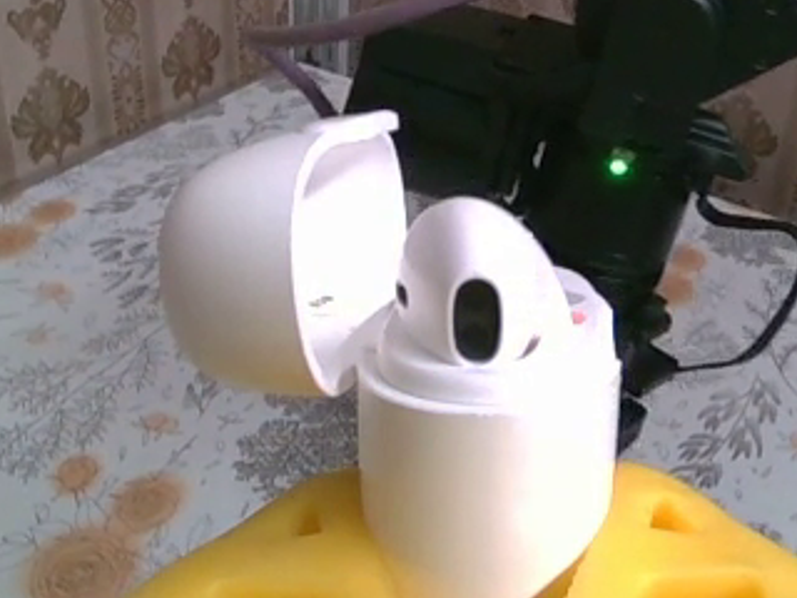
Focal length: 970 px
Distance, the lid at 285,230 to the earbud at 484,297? ~1.5 centimetres
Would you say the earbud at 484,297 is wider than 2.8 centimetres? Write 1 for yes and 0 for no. 0
